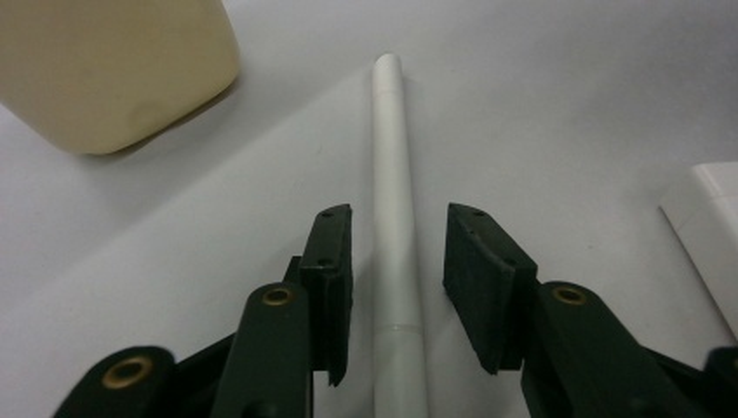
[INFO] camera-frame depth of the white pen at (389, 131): 0.142 metres
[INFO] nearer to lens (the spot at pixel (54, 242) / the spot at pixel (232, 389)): the spot at pixel (232, 389)
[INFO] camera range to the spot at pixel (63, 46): 0.115 metres
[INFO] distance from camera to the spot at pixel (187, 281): 0.123 metres
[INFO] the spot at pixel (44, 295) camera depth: 0.125 metres
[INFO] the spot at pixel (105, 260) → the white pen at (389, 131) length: 0.110 metres
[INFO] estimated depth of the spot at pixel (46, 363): 0.112 metres
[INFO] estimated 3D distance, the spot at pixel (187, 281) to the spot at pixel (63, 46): 0.082 metres
